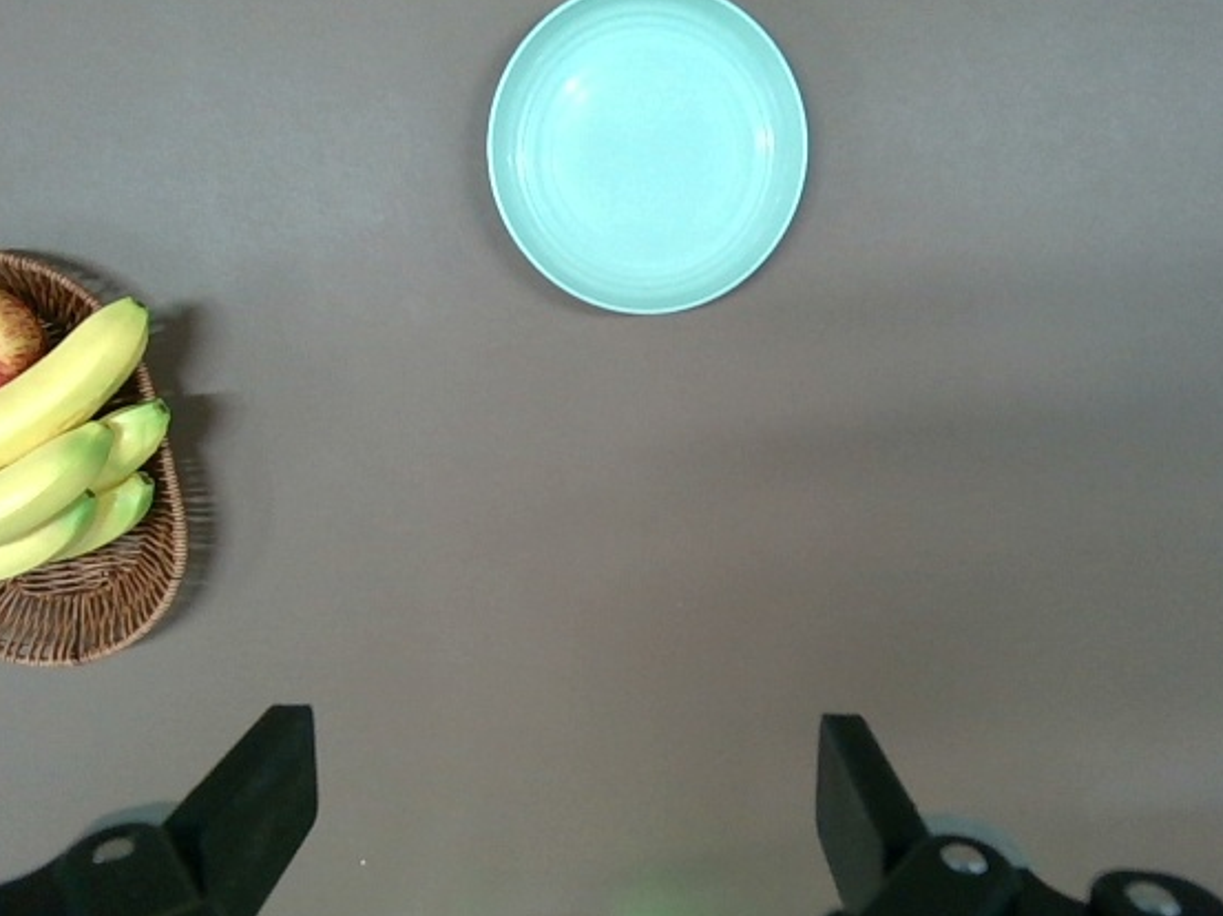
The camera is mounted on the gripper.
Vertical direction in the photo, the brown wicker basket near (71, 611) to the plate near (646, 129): up.
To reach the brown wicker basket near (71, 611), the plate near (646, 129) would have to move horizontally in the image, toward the left.
